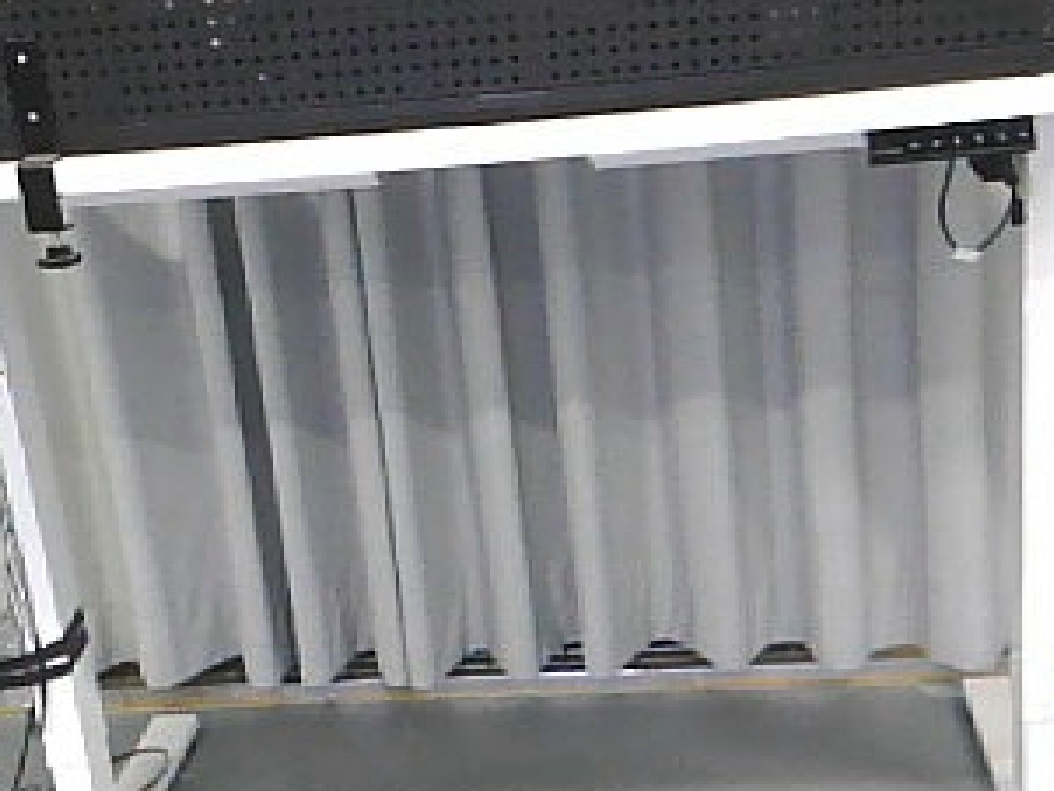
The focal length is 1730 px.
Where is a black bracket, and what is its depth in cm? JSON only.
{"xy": [22, 61], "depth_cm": 138.3}
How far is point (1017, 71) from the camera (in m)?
1.349
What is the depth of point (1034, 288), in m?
1.597
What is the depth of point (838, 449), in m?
2.153
